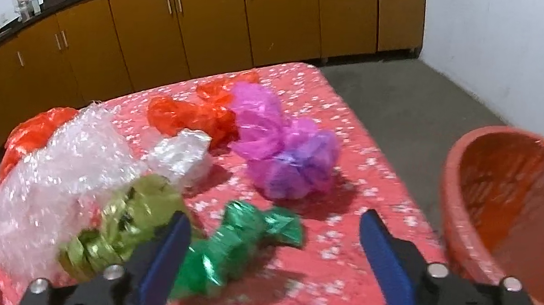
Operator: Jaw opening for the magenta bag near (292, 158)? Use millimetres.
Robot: I'd put it at 61 millimetres.
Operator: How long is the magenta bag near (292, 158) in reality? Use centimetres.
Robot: About 9.1 centimetres, I think.
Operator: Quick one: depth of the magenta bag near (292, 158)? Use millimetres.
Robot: 198 millimetres.
